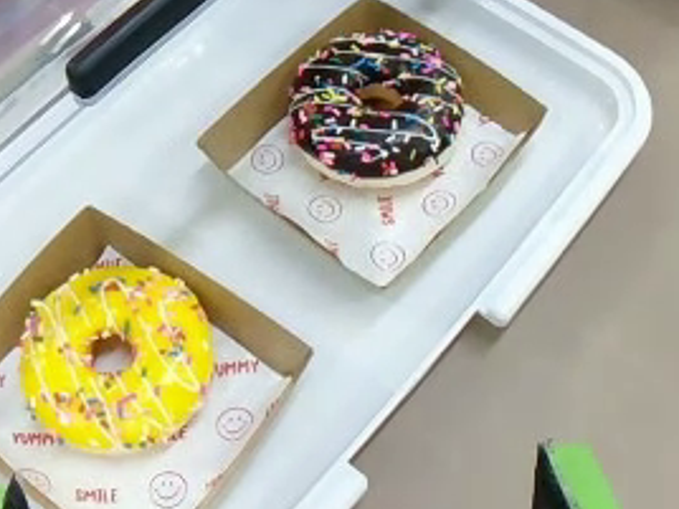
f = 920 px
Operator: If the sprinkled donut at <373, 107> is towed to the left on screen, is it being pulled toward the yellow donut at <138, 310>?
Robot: yes
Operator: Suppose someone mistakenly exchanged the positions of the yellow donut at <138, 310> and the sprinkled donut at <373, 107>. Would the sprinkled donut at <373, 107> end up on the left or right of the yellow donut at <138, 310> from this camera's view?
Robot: left
